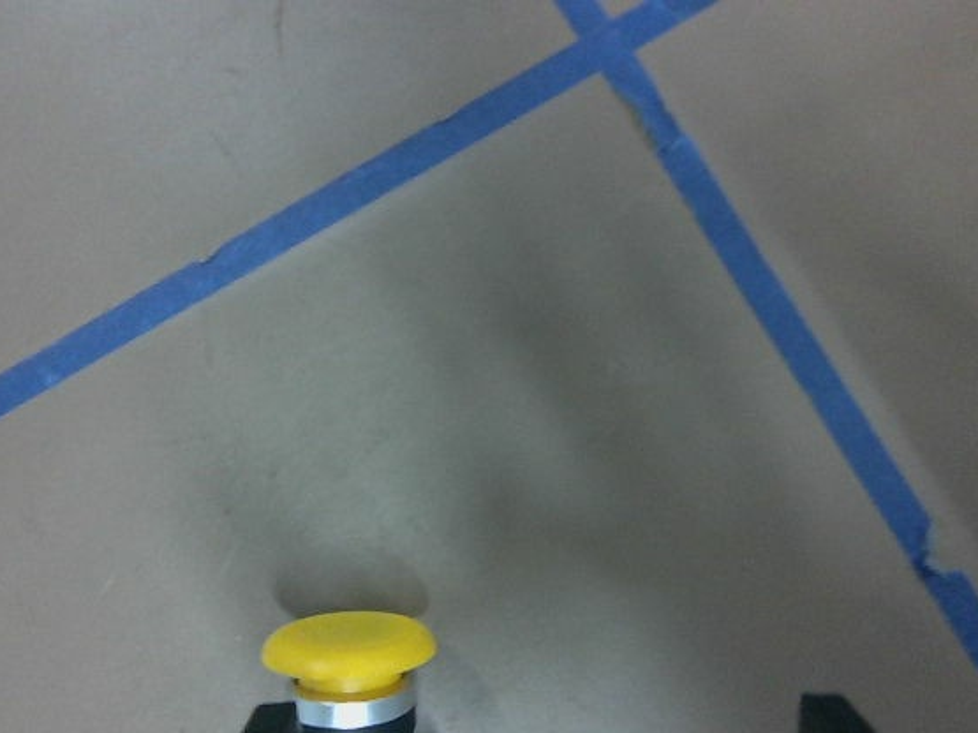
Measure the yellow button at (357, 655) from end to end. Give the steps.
Actual size ~ 3.7 cm
Edge pixels: (263, 655), (432, 655)
Size in the image = 432 - 263 = 169 px
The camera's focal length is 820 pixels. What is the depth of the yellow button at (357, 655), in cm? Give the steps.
Distance = focal length * actual size / size in the image = 820 * 3.7 / 169 = 18.0 cm
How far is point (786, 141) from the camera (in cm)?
20.7
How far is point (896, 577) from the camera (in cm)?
20.1
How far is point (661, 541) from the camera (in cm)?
20.4
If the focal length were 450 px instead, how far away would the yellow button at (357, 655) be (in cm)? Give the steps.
Distance = focal length * actual size / size in the image = 450 * 3.7 / 169 = 9.9 cm
